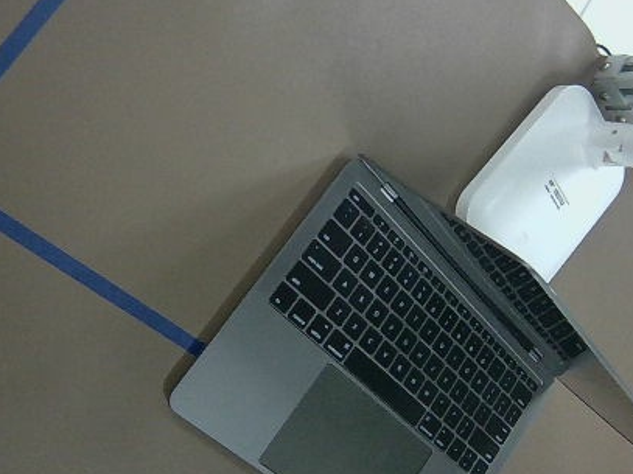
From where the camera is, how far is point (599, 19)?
2.584ft

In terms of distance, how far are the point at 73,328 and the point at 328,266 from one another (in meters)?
0.175

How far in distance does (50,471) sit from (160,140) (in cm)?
20.9

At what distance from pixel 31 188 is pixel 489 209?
33.9 centimetres

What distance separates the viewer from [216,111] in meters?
0.455

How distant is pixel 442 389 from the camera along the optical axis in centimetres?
57.8

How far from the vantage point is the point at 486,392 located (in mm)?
604

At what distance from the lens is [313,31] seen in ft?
1.586

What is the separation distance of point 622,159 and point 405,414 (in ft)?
0.891

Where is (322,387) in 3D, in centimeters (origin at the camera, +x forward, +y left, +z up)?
(51.7, -0.4, -10.8)

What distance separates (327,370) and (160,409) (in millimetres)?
122

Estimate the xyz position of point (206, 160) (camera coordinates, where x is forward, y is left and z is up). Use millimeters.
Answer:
(455, 69, 48)

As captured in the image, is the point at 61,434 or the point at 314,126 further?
the point at 314,126

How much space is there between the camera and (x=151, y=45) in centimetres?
42.9

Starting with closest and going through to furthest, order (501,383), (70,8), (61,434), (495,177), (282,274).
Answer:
(70,8)
(61,434)
(282,274)
(495,177)
(501,383)

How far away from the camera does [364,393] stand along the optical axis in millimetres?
536

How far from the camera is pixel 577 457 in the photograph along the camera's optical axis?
69.2cm

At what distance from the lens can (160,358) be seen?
0.457 m

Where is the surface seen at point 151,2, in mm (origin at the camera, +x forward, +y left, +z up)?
(425, 97, 138)

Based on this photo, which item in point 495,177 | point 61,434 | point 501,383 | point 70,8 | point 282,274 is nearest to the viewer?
point 70,8

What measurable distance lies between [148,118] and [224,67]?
0.060 m

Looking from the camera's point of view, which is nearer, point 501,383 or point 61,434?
point 61,434

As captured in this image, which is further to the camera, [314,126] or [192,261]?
[314,126]
